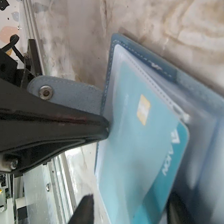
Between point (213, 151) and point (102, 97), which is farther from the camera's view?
point (102, 97)

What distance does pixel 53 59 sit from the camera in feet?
0.950

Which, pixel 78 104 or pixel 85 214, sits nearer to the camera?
pixel 85 214

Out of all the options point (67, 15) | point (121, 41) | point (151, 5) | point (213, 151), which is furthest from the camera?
point (67, 15)

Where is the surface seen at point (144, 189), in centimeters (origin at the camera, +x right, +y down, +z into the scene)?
(1.5, 3.1, 10.3)

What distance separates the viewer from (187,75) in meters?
0.085

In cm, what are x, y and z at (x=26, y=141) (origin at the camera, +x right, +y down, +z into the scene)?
(-4.3, 1.3, 12.3)

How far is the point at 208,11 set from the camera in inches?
2.89

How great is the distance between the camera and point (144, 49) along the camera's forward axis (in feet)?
0.351

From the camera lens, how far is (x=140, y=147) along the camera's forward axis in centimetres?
10.4

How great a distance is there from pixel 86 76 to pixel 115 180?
8.9 cm

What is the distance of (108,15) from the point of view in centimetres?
14.2

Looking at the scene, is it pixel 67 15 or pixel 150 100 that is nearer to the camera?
pixel 150 100

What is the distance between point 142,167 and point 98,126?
3.6cm

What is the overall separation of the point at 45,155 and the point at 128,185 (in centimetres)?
6.3

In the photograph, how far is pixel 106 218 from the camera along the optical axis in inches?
7.05

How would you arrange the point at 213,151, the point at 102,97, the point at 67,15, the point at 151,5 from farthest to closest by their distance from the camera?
the point at 67,15, the point at 102,97, the point at 151,5, the point at 213,151

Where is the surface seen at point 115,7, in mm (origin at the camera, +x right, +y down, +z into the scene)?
(2, -61, 133)

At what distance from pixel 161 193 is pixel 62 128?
6.1cm

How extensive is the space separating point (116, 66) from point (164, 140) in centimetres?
5.5

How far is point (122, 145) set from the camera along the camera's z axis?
0.397 ft

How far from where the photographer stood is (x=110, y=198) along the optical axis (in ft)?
0.451
